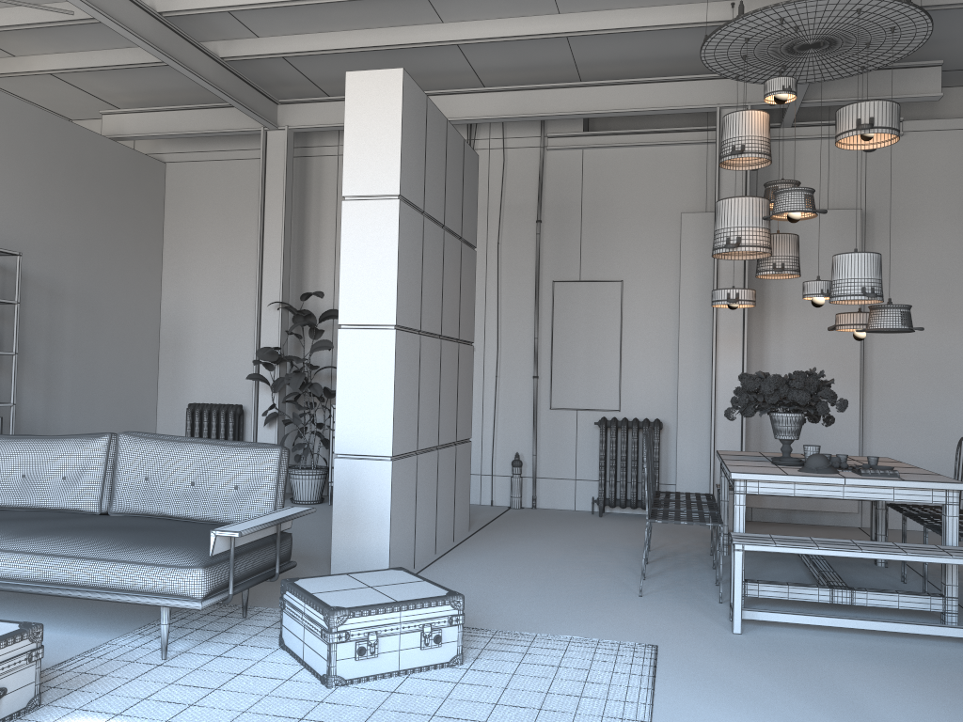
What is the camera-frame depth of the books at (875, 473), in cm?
486.0
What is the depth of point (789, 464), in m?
5.364
